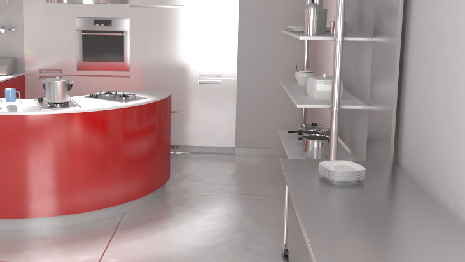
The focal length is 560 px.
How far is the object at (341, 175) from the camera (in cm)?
320.4
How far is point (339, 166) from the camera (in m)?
3.188
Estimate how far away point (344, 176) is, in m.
3.195
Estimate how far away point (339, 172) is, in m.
3.191
